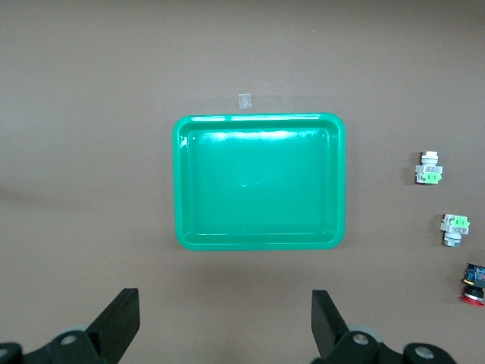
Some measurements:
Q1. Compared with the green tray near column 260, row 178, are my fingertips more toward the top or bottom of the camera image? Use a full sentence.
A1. The fingertips are nearer the bottom of the camera image than the green tray near column 260, row 178.

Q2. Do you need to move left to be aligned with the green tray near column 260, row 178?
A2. no

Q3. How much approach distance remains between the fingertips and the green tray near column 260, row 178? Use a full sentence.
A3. To be level with the green tray near column 260, row 178, the gripper must still advance 43.9 cm.

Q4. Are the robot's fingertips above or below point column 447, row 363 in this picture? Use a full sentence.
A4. In the picture, the robot's fingertips are above point column 447, row 363.

